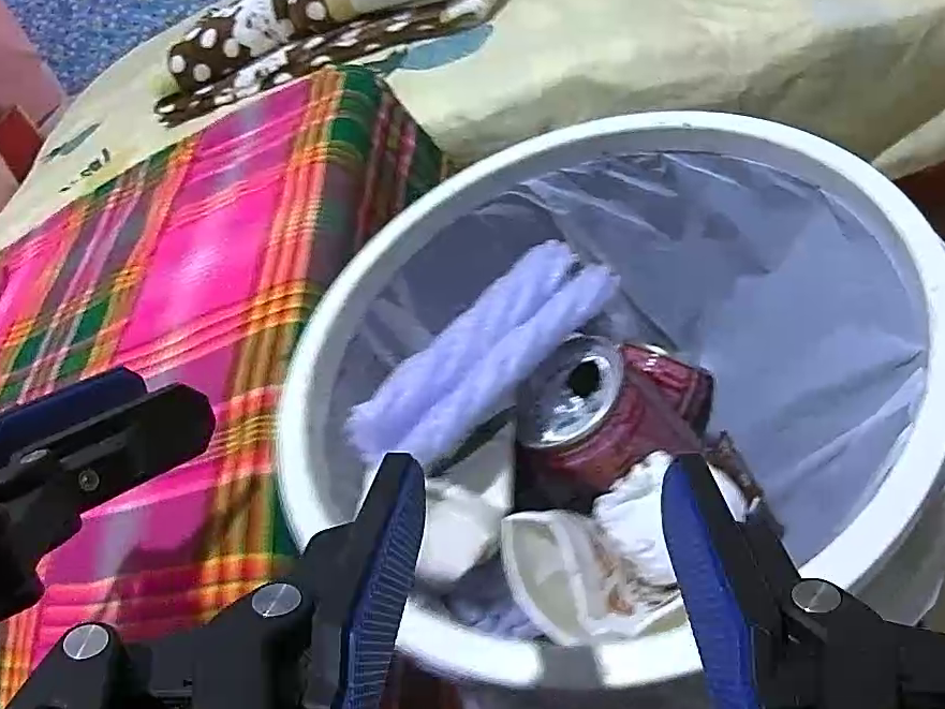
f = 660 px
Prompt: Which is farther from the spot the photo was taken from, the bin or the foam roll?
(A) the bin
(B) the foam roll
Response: B

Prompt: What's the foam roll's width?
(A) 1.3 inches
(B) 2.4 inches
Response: A

